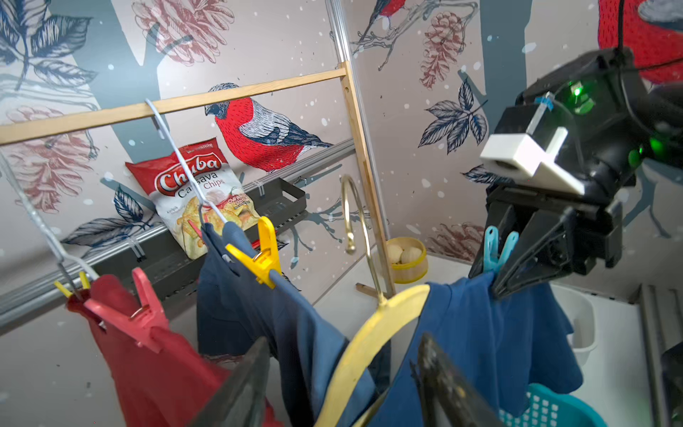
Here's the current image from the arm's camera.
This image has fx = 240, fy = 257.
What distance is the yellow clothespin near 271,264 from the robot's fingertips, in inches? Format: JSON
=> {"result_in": 3.1}
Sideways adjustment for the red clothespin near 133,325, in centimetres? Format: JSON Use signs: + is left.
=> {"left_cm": 12.3}
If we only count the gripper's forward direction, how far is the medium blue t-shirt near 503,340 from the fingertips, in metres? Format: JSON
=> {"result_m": 0.092}
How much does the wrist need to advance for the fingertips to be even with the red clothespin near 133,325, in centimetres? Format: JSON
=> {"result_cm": 3.6}
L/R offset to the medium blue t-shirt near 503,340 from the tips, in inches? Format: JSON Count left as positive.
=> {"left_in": -6.3}
